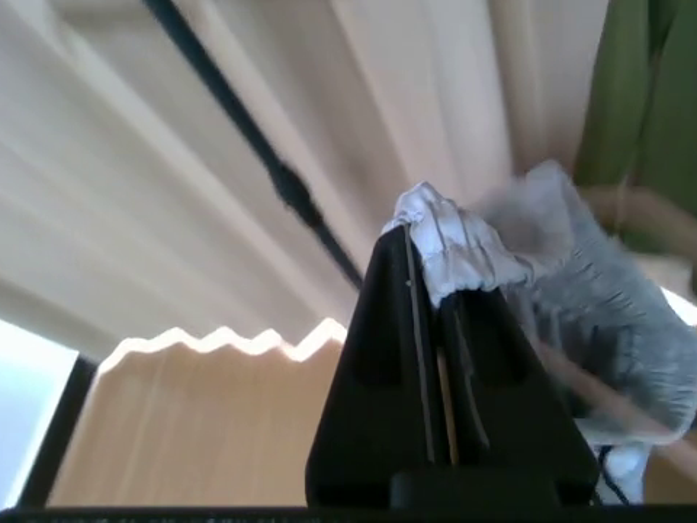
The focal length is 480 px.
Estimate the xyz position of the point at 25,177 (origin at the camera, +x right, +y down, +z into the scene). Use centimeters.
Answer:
(-56.4, -14.6, 86.6)

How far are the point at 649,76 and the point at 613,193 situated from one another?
20.7 cm

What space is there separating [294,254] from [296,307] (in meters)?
0.28

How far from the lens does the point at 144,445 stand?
4.993 ft

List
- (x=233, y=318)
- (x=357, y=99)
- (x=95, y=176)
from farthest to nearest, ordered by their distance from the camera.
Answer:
(x=233, y=318), (x=95, y=176), (x=357, y=99)

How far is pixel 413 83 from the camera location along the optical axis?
0.65 m

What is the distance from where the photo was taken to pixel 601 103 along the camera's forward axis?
21.11 inches

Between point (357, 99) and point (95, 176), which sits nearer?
point (357, 99)

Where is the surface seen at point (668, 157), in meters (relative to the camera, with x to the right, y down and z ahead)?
(0.377, -0.123, 0.527)

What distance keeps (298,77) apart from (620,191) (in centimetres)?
46.7

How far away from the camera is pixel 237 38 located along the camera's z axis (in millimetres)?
539

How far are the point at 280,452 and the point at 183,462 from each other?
331 mm

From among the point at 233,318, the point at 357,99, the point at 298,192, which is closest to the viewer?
the point at 298,192

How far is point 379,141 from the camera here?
2.494ft

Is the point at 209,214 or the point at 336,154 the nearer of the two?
the point at 336,154

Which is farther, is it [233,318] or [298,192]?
[233,318]

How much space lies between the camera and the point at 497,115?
1.798 feet

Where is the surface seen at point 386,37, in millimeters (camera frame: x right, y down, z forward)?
(48, -285, 596)

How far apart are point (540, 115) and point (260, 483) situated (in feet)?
3.77

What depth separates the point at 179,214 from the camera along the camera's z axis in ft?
3.07

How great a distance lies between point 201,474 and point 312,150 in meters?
1.10

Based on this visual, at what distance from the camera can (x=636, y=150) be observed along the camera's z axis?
0.56 meters

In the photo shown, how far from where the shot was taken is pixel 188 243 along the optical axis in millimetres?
1021
